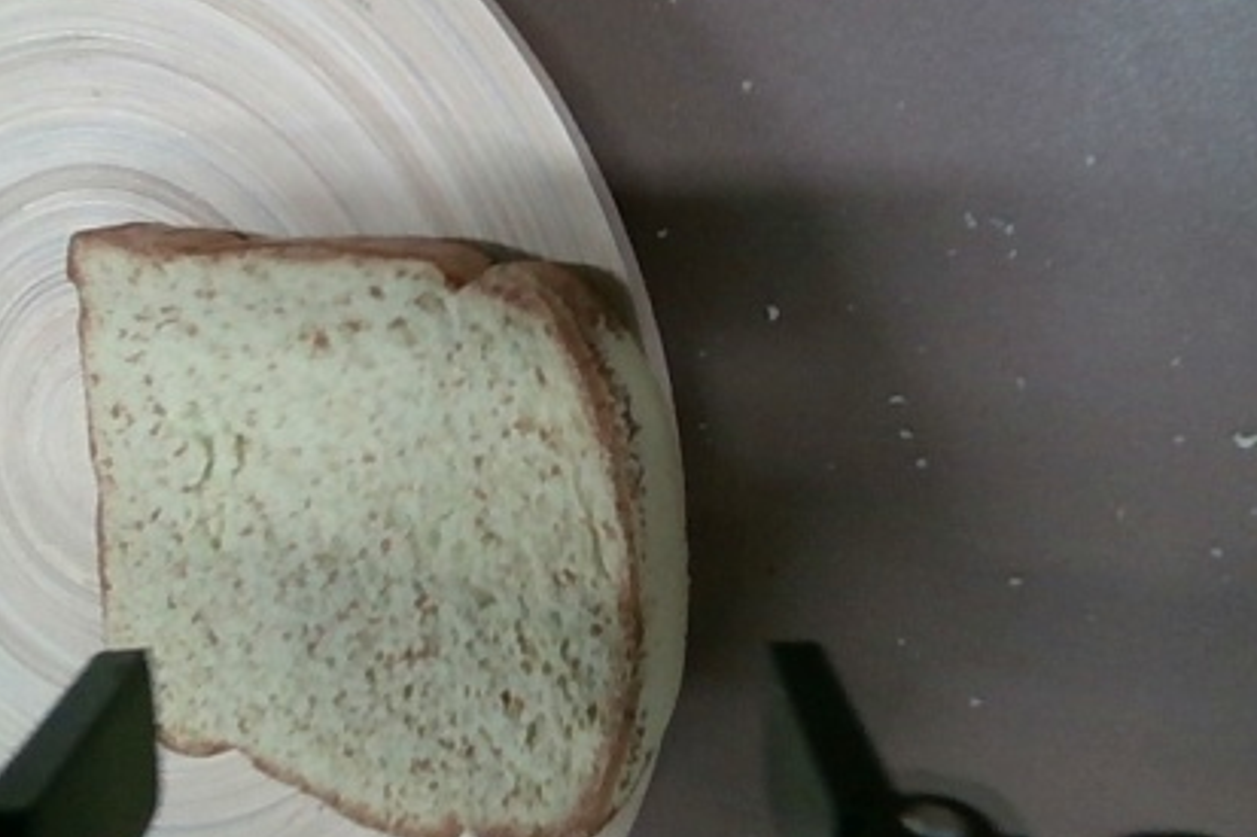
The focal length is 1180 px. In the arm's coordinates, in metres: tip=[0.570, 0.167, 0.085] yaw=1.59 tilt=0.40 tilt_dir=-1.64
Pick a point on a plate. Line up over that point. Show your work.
Plate: at (19, 4)
Where the gripper would land: (555, 589)
Offset right in the picture ≈ -0.138 m
Offset up in the picture ≈ 0.109 m
Picture right, in the arm's axes = (cos(yaw), sin(yaw)) = (cos(1.59), sin(1.59)) = (-0.019, 1.000)
Picture up, in the arm's axes = (-sin(yaw), cos(yaw)) = (-1.000, -0.019)
Move = offset right * picture right + offset up * picture up = -0.138 * (-0.019, 1.000) + 0.109 * (-1.000, -0.019) = (-0.106, -0.140) m
Goal = tip + move = (0.570, 0.167) + (-0.106, -0.140) = (0.464, 0.027) m
Length of the move = sqrt((-0.106)^2 + (-0.140)^2) = 0.176 m
Lined up to begin with (within 0.02 m)? 0.176 >= 0.02, so no
